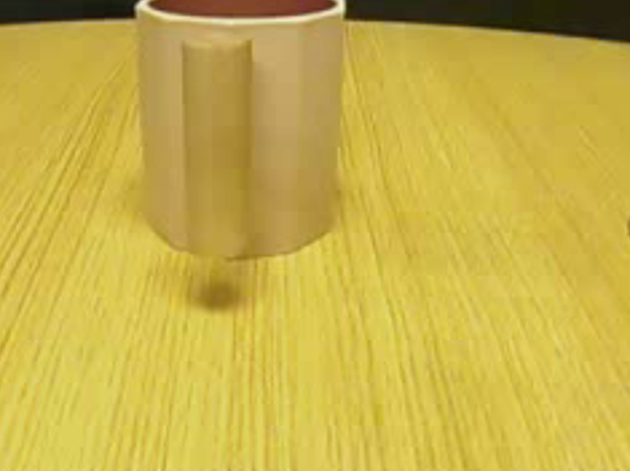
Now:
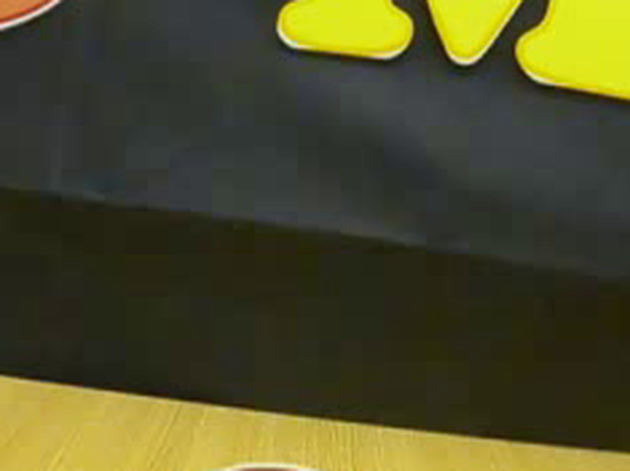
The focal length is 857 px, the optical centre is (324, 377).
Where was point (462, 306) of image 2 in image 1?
out of view
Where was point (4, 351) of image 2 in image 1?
out of view
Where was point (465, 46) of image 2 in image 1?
out of view
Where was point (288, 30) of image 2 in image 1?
out of view
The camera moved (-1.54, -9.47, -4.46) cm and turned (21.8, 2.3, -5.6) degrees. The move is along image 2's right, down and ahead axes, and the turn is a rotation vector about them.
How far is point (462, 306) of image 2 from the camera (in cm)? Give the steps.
In image 1: out of view, so can't triangulate
Estimated depth ≈ 71.9 cm
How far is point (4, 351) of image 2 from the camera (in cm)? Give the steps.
In image 1: out of view, so can't triangulate
Estimated depth ≈ 74.0 cm
